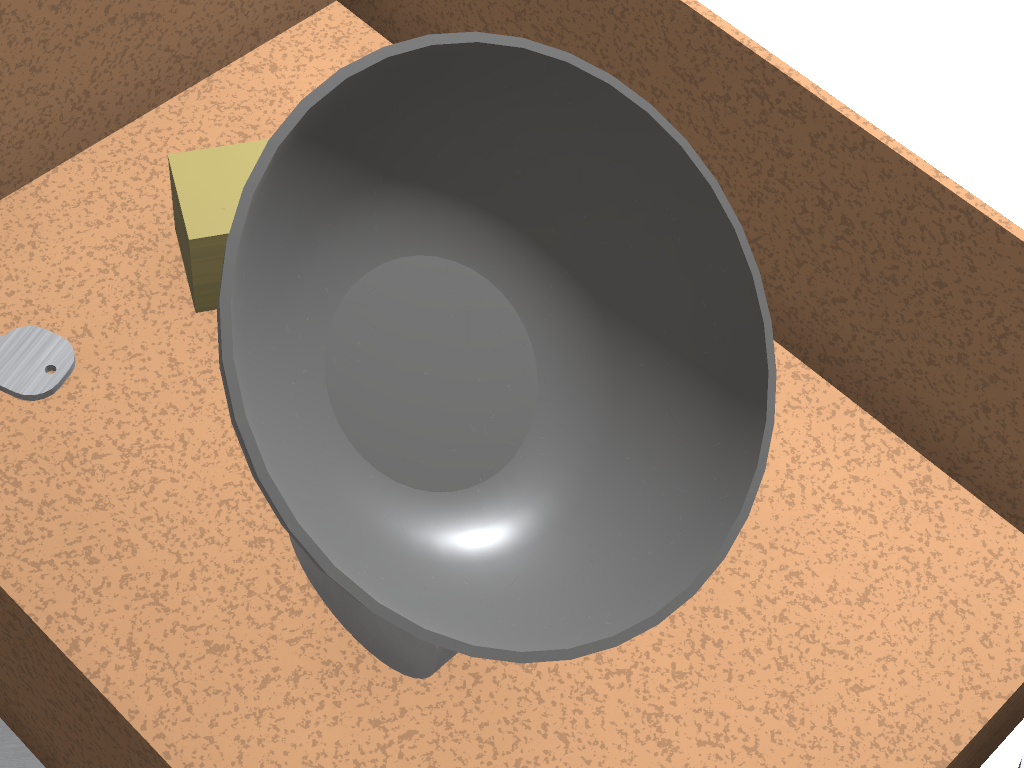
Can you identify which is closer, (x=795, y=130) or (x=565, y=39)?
(x=795, y=130)

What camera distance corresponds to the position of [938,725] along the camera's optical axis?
22.69 inches

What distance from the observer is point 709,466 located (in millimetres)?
529

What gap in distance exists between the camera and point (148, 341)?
639mm

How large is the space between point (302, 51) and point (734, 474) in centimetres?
30.6

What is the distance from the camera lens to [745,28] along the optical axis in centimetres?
76.7

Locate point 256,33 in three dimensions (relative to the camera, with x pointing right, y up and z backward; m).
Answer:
(-0.104, 0.142, -0.724)

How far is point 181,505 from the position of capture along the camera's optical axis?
1.968ft

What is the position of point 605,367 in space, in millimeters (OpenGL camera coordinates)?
(29, 5, -550)

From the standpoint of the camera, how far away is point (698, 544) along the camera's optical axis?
1.681 feet

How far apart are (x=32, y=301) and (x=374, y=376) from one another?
186 millimetres

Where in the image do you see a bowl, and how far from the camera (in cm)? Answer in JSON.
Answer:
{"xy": [496, 347], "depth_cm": 54.1}

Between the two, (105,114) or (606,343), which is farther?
(105,114)

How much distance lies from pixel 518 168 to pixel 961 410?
184mm

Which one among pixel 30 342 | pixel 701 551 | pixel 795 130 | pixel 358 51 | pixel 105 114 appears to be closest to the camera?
pixel 701 551

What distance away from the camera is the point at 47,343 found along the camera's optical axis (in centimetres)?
63.0

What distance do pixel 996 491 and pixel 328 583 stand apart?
9.25 inches

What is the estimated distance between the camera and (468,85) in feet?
1.675
